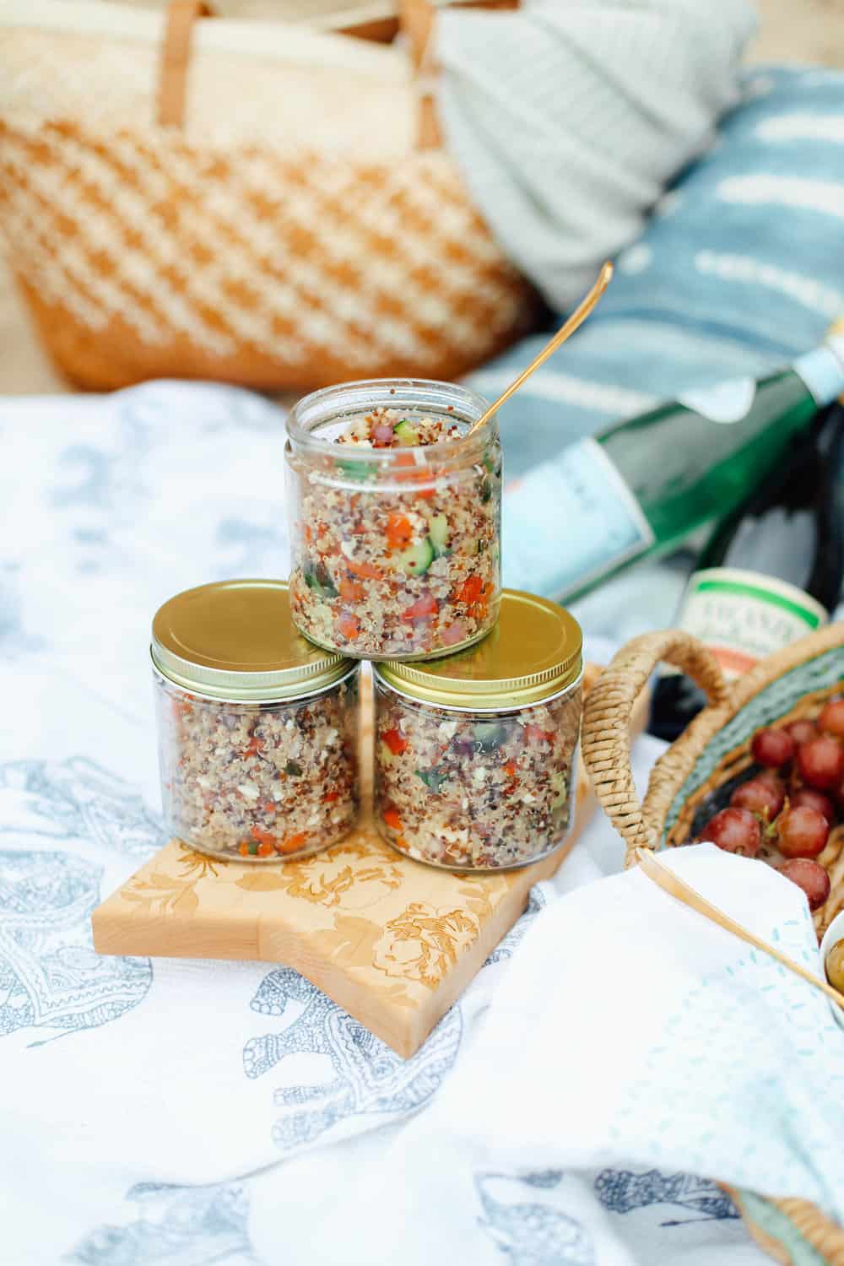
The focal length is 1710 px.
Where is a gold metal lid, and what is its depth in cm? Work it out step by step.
Position in the image: (500, 660)
Opposite edges: (402, 693), (581, 635)
Span in the image = sqrt((581 - 402)^2 + (693 - 635)^2) = 188 px
True span: about 7.2 cm
Distance = focal length * true span / span in the image = 1710 * 7.2 / 188 = 65.5 cm
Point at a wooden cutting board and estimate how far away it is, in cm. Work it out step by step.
Position in the image: (334, 918)
Opposite edges: (91, 922), (524, 906)
Span in the image = sqrt((524 - 91)^2 + (922 - 906)^2) = 433 px
True span: about 16.8 cm
Distance = focal length * true span / span in the image = 1710 * 16.8 / 433 = 66.3 cm
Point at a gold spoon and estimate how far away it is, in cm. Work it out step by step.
Position in the image: (553, 342)
Opposite edges: (464, 438), (611, 265)
Span in the image = sqrt((611 - 464)^2 + (438 - 265)^2) = 227 px
True span: about 8.2 cm
Distance = focal length * true span / span in the image = 1710 * 8.2 / 227 = 61.8 cm
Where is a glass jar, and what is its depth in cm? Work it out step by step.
Position in the image: (392, 521)
Opposite edges: (387, 379), (400, 657)
Span in the image = sqrt((400 - 387)^2 + (657 - 379)^2) = 278 px
True span: about 10.3 cm
Distance = focal length * true span / span in the image = 1710 * 10.3 / 278 = 63.4 cm
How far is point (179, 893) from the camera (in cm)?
66.9
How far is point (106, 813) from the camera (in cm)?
76.5
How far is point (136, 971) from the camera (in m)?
0.68
